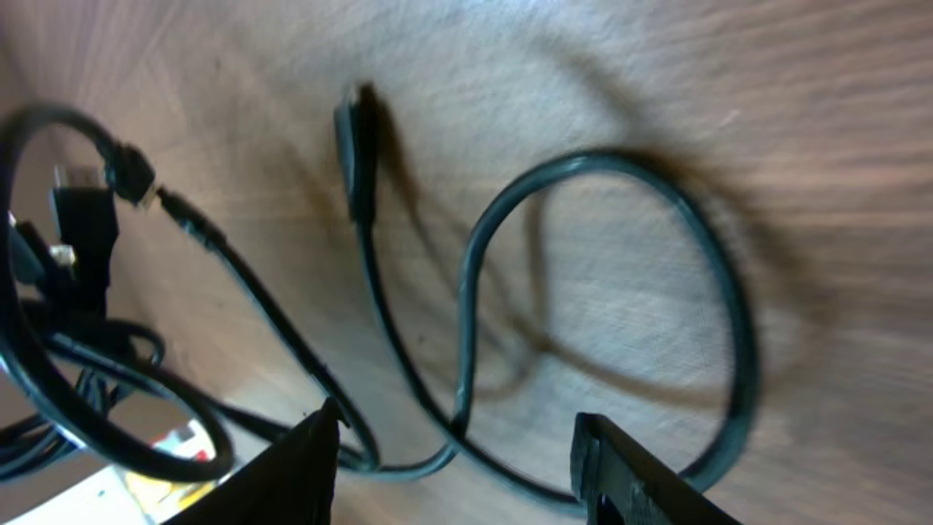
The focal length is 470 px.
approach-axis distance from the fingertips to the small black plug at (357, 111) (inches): 3
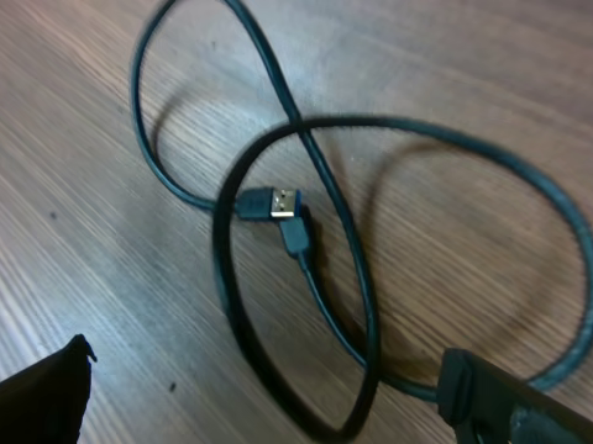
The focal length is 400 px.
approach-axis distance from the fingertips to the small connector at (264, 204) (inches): 4
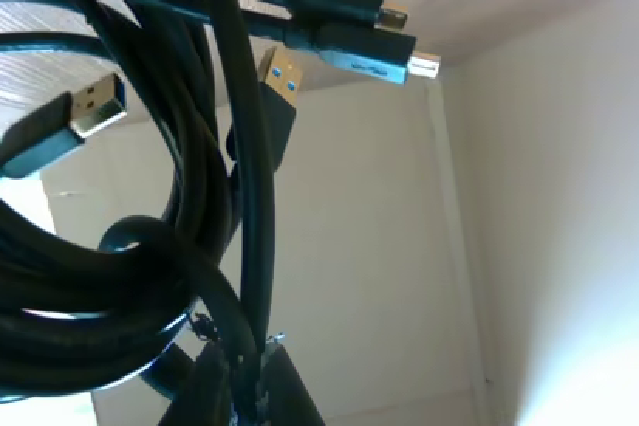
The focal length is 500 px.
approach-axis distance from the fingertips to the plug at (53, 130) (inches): 5
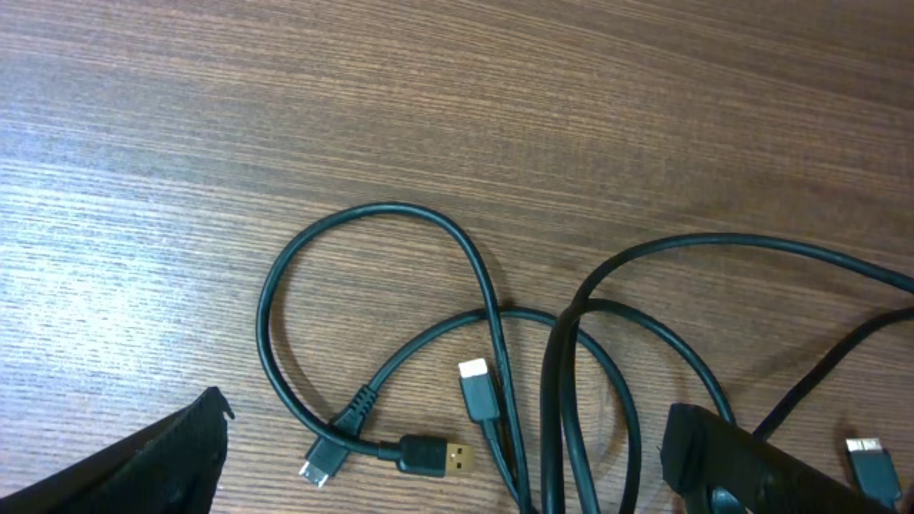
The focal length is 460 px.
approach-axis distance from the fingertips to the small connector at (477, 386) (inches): 4
